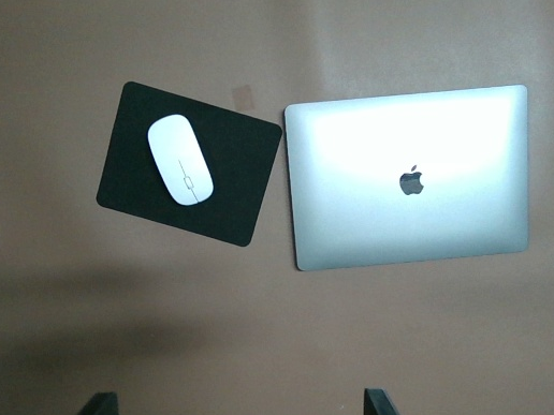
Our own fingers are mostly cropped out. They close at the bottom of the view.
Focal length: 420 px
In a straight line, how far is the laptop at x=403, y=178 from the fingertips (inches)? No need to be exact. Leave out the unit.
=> 17
